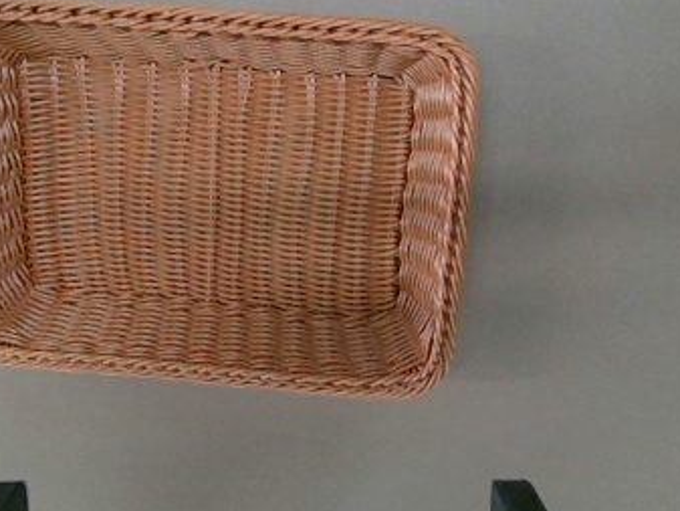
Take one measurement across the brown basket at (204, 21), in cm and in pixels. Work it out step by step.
True size: about 23.6 cm
Opposite edges: (183, 376), (206, 9)
Apparent size = sqrt((206 - 183)^2 + (376 - 9)^2) = 368 px
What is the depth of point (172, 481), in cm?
61.1
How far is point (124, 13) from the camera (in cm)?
45.2
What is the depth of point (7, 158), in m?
0.538
